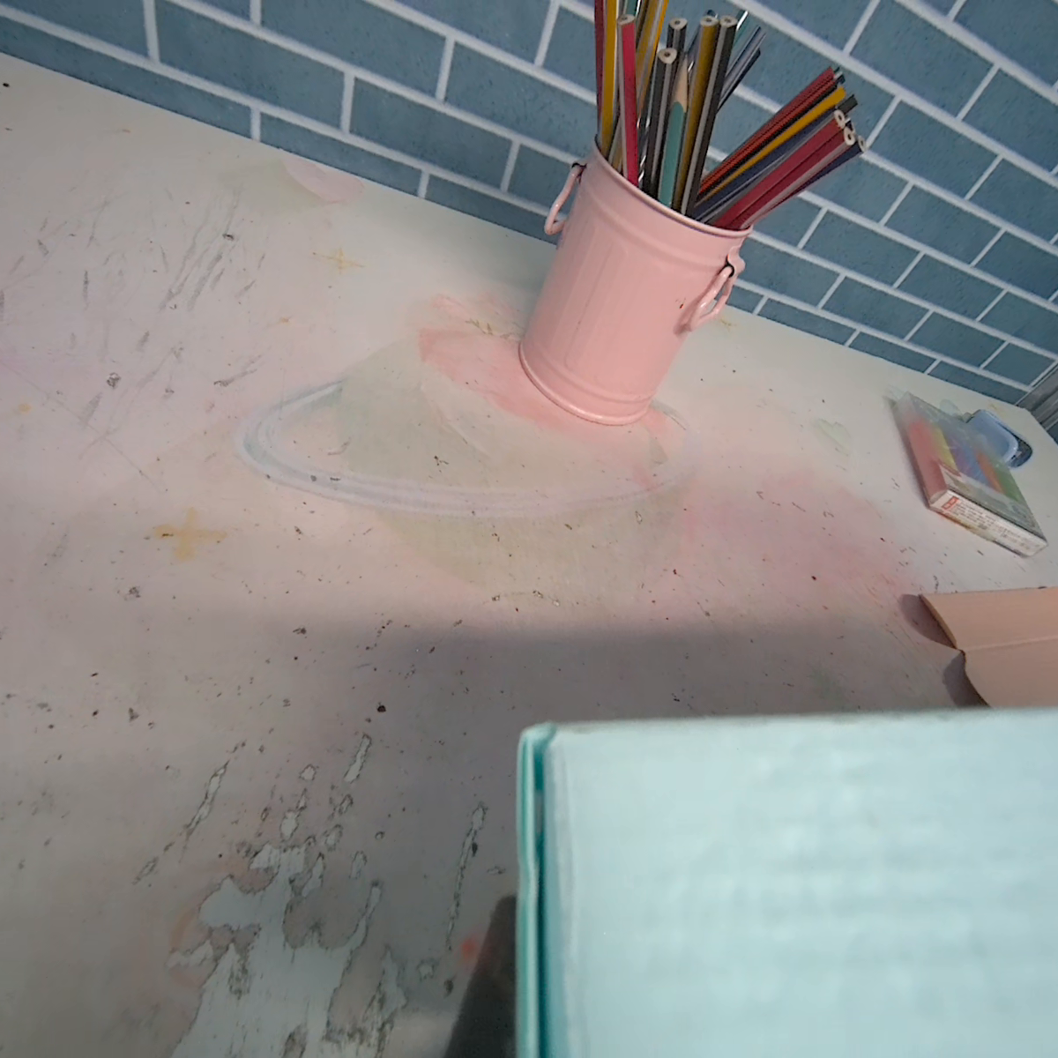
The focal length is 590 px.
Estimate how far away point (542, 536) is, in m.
0.298
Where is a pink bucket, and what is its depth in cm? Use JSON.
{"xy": [643, 266], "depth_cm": 30.3}
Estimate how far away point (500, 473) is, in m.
0.314
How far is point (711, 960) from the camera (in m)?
0.057
